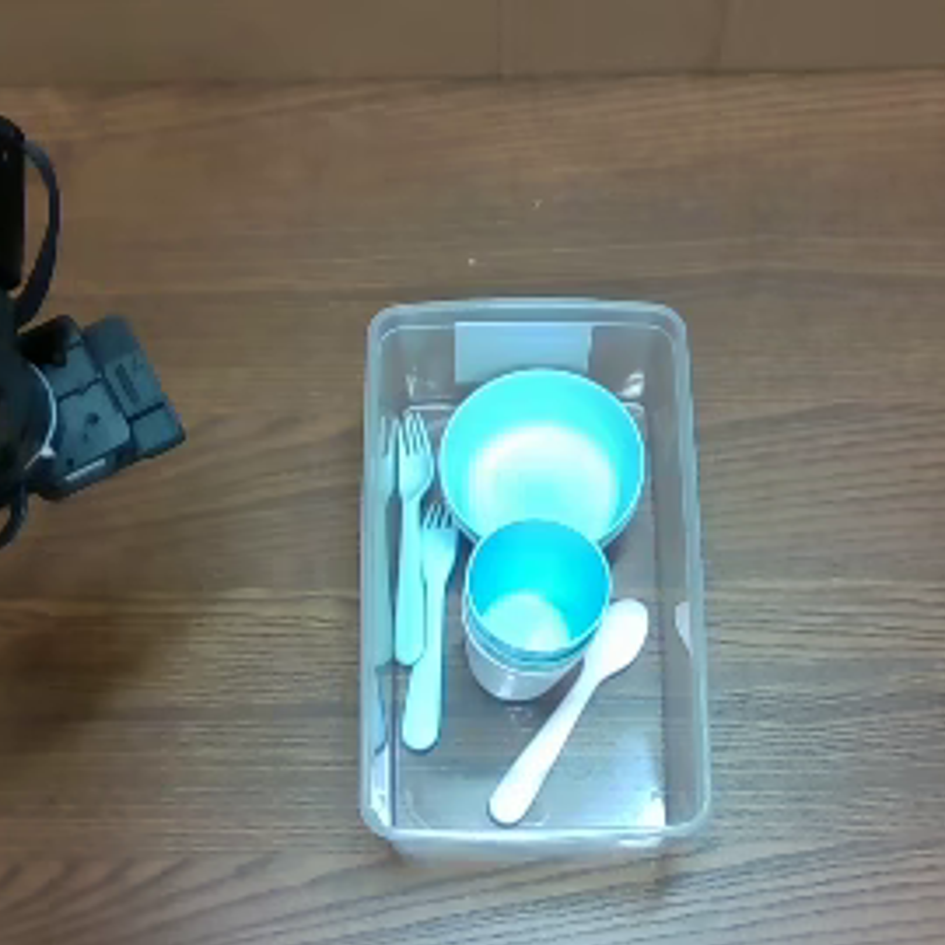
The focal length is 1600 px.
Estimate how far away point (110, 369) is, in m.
0.730
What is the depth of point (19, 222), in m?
0.630
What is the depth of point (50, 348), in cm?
70.9
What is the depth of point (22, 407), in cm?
64.0
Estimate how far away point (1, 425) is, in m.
0.628
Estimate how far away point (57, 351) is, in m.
0.709
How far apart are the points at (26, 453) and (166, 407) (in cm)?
8.0
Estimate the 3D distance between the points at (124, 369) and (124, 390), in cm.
1.0
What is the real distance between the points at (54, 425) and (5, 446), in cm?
3.5
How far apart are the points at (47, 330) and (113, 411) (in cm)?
4.7
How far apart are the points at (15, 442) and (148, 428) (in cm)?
8.5
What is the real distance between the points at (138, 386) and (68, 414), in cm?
3.8
